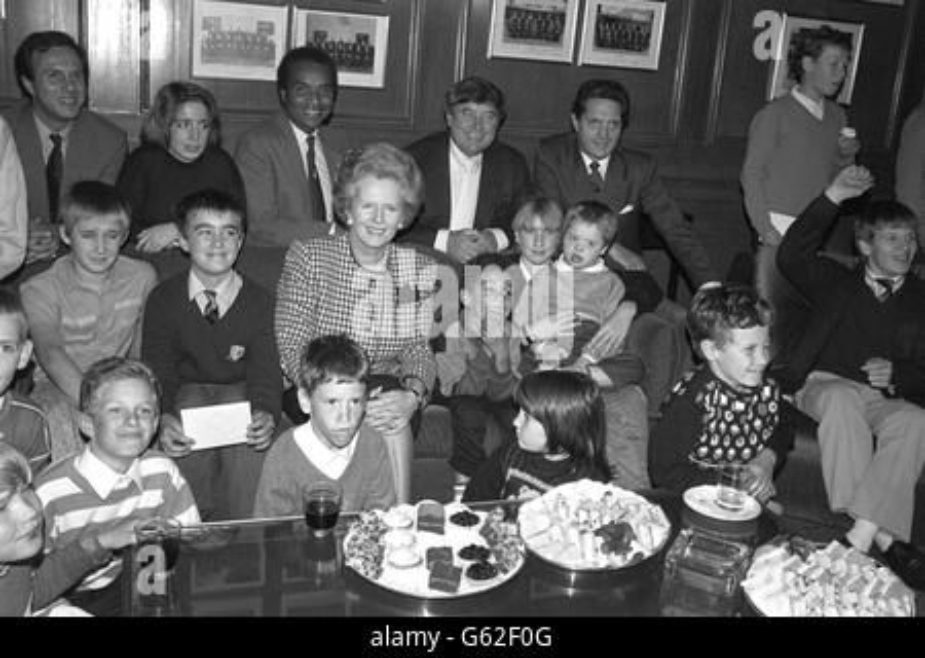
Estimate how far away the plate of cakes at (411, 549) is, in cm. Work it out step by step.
Endpoints: (341, 550), (526, 550)
True span ≈ 40.4 cm
Span in pixels = 526 − 341 = 185 px
Focal length ≈ 940 px
Depth = focal length × true span / span in pixels = 940 × 40.4 / 185 = 205.3 cm
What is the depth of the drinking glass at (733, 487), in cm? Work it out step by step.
Endpoints: (734, 463), (730, 510)
True span ≈ 11.8 cm
Span in pixels = √((734 − 730)² + (510 − 463)²) = 47 px
Depth = focal length × true span / span in pixels = 940 × 11.8 / 47 = 236.0 cm
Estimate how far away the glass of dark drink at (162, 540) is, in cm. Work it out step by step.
Endpoints: (164, 518), (165, 569)
True span ≈ 10.7 cm
Span in pixels = √((165 − 164)² + (569 − 518)²) = 51 px
Depth = focal length × true span / span in pixels = 940 × 10.7 / 51 = 197.2 cm
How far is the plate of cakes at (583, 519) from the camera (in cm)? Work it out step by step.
Endpoints: (517, 525), (670, 525)
True span ≈ 35.4 cm
Span in pixels = 670 − 517 = 153 px
Depth = focal length × true span / span in pixels = 940 × 35.4 / 153 = 217.5 cm
